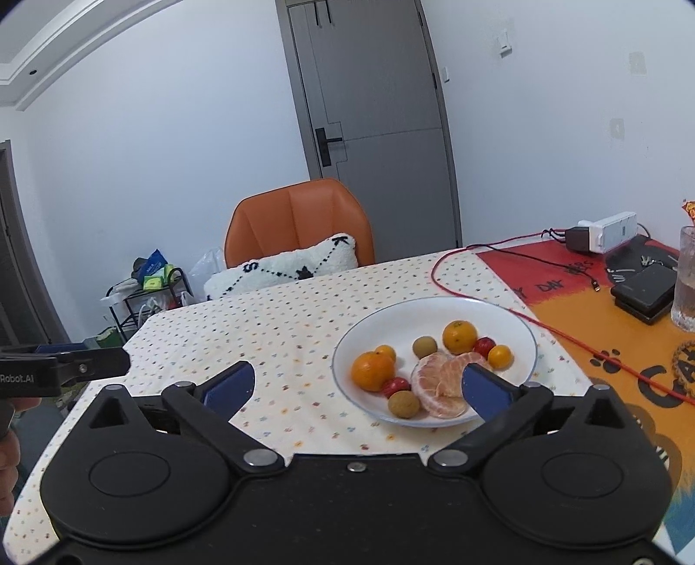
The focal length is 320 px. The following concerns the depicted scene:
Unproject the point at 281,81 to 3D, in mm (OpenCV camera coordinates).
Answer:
(-452, -1225, 1612)

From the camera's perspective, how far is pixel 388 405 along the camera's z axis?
273 millimetres

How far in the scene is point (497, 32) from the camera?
896 millimetres

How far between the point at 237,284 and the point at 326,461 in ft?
2.999

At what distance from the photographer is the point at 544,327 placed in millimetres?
349

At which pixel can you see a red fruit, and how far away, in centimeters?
(483,347), 31.9 centimeters

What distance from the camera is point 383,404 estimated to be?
29.0 centimetres

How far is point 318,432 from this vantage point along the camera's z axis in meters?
0.284

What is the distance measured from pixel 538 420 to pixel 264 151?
200.1cm

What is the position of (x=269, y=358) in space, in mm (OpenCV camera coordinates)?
(-117, 95, 416)

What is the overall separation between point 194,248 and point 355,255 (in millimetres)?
1464

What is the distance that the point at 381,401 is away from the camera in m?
0.296

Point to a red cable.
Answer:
(565, 335)

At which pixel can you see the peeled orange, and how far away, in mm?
(443, 385), 267 mm

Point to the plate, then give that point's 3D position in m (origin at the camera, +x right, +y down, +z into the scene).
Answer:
(517, 326), at (0.172, 0.043, 0.317)

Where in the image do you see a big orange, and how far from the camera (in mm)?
[372,370], 301 mm

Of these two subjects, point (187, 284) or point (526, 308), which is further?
point (187, 284)

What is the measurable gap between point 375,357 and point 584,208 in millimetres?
901

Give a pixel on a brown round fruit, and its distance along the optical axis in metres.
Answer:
[404,404], 0.265 metres

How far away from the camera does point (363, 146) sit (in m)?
1.808

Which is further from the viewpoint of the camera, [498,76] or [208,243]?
[208,243]

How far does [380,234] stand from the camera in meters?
2.032

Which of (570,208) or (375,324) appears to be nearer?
(375,324)
